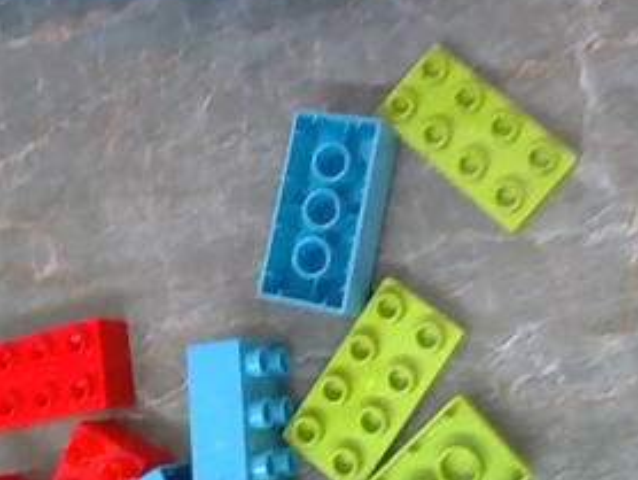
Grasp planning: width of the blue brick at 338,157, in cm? About 3.6 cm
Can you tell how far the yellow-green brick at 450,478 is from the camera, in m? About 0.275 m
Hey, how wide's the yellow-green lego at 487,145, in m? About 0.032 m
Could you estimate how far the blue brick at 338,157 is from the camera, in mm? About 306 mm
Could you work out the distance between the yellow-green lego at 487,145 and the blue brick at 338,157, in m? About 0.050 m
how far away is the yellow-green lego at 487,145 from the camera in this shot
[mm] About 294 mm
